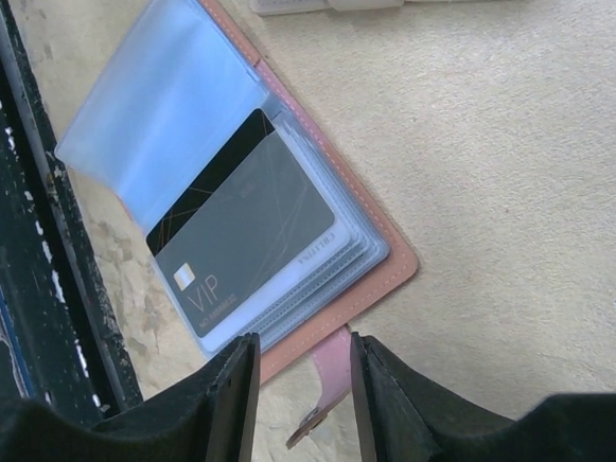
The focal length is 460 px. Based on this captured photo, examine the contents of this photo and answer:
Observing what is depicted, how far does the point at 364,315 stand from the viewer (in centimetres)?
17.8

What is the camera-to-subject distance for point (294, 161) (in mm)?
167

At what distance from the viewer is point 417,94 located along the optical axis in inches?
6.22

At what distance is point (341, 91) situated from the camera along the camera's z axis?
171 millimetres

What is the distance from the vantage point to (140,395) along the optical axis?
250mm

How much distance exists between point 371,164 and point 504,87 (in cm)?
5.0

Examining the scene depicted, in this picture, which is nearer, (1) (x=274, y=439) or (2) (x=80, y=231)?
(1) (x=274, y=439)

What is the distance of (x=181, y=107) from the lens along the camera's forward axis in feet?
0.64

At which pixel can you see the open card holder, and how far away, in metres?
[397,261], 0.165 metres

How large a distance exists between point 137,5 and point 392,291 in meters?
0.17

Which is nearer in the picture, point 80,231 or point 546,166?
point 546,166

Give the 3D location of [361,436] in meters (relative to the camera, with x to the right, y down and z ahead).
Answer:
(0.015, 0.057, 0.127)

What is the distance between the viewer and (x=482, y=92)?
5.82 inches

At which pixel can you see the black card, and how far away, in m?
[241, 237], 0.182 m

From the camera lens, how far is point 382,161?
6.58 inches

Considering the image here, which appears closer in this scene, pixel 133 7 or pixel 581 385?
pixel 581 385

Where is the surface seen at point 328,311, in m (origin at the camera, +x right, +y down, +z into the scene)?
(0.008, 0.031, 0.179)

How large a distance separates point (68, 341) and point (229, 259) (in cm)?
14.8
